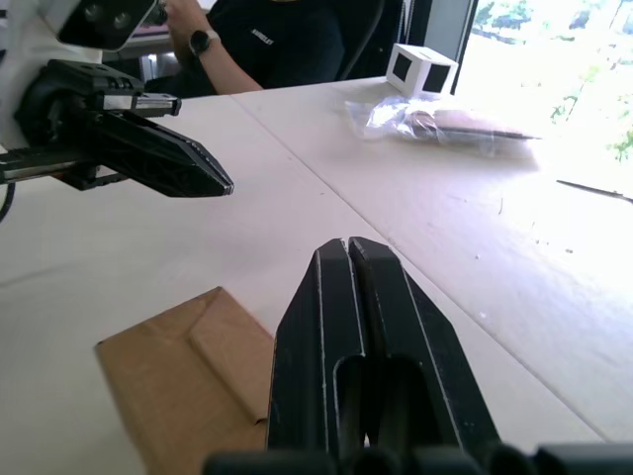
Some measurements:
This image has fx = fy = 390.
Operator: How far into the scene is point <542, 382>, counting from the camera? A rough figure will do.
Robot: Approximately 24 centimetres.
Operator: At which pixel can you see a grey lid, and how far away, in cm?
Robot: I'd need a view that shows the grey lid, and this one doesn't.
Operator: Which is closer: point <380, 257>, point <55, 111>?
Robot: Closer: point <380, 257>
